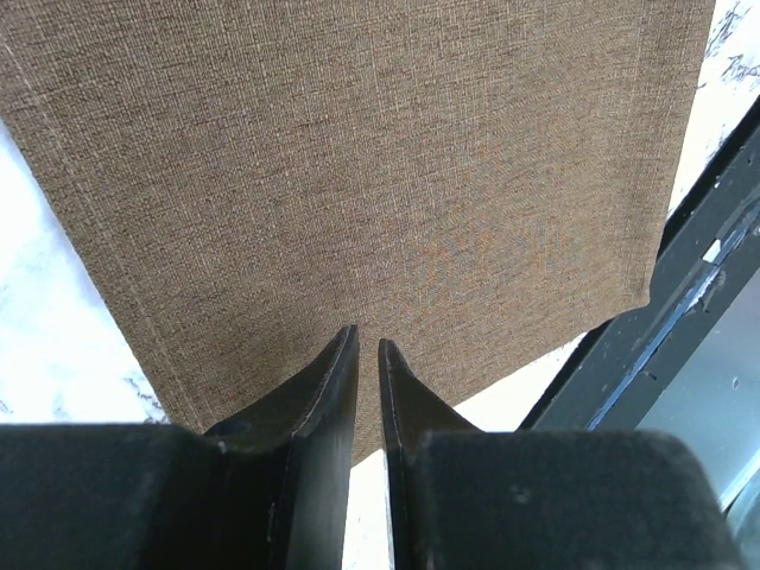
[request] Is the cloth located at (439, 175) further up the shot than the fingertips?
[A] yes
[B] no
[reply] [A] yes
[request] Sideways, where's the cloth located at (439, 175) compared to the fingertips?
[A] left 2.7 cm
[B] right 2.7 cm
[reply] [B] right 2.7 cm
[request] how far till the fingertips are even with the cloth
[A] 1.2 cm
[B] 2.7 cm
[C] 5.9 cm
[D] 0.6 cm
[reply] [C] 5.9 cm
